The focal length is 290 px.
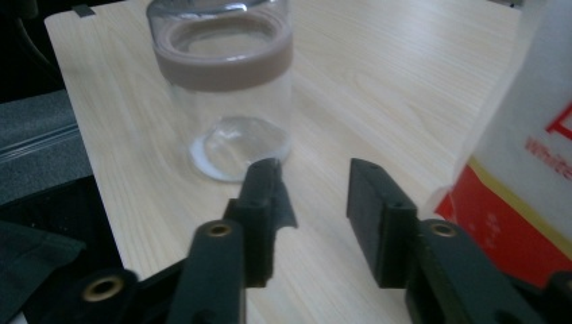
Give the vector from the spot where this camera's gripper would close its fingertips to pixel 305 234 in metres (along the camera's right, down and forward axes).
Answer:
(0.004, 0.038, 0.069)

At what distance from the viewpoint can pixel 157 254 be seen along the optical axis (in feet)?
0.566

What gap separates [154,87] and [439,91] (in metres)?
0.281

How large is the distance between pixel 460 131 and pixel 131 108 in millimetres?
290

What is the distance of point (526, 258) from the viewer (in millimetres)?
119

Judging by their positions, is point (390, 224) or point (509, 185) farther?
point (509, 185)

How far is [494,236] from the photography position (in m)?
0.128

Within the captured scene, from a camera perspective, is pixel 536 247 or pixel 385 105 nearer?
pixel 536 247

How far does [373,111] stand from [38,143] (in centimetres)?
146.0

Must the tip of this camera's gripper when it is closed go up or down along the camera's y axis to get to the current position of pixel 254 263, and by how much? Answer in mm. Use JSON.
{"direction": "down", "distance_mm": 20}

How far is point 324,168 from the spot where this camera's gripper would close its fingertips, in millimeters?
108

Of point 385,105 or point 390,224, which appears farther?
point 385,105

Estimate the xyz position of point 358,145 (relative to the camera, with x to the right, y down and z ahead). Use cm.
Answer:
(5.8, -1.3, 23.5)

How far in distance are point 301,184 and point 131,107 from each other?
0.178 meters

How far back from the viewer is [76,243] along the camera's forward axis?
297mm

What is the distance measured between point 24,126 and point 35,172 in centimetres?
32.6

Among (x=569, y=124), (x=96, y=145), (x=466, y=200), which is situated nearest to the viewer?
(x=569, y=124)

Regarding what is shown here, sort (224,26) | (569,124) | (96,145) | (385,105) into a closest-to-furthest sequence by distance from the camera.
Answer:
1. (569,124)
2. (224,26)
3. (96,145)
4. (385,105)

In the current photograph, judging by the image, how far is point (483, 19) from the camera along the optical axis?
1.306 ft

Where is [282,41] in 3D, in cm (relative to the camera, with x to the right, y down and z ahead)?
(-0.1, -6.4, 15.5)

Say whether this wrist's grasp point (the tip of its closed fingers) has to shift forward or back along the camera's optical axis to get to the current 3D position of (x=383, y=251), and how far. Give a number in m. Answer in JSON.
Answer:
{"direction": "back", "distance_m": 0.039}

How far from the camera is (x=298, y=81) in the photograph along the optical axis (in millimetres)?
296

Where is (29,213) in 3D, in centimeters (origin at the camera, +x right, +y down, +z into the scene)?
(-31.0, 6.3, 35.2)

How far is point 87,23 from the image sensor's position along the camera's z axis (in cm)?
39.3

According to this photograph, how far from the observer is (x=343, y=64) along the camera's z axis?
31.9 cm

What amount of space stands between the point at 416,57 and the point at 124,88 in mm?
313

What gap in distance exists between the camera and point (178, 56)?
5.72 inches
